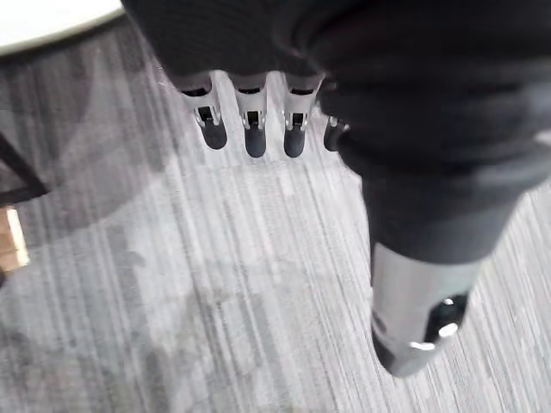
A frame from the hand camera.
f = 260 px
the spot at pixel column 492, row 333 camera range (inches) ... 28.6
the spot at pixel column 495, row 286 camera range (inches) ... 29.5
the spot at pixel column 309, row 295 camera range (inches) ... 23.5
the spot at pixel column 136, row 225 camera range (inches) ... 20.3
